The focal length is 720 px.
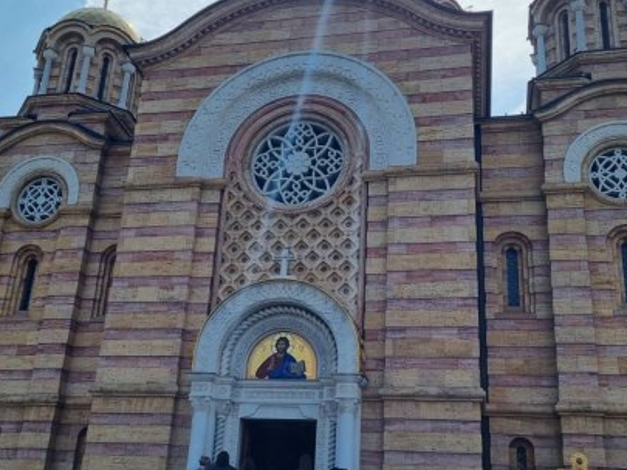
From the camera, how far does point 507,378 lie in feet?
47.1

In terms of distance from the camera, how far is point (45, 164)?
18165mm

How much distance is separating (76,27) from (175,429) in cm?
1318

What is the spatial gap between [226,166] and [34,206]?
5476mm

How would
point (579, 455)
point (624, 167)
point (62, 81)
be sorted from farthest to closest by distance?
point (62, 81)
point (624, 167)
point (579, 455)

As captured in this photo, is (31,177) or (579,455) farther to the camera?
(31,177)

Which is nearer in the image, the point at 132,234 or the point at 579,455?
the point at 579,455

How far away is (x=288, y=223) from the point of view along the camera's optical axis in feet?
50.7

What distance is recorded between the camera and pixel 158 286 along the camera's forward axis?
15.1 m

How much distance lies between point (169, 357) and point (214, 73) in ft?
22.5

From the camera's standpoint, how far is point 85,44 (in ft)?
69.9

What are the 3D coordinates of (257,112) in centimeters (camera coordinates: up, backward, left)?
(280, -1651, 128)

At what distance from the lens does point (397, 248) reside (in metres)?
14.4

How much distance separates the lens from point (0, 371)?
648 inches

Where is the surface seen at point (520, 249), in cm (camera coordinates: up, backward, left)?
(-32, -1554, -441)

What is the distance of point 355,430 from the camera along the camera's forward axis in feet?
42.8

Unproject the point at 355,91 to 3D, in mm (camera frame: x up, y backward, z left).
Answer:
(3165, -16125, -917)

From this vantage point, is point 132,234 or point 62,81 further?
point 62,81

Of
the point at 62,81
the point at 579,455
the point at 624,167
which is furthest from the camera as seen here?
the point at 62,81

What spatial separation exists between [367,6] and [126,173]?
708 cm

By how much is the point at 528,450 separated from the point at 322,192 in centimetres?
665

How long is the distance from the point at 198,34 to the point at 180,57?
0.71 m

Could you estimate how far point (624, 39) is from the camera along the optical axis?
18.3 meters
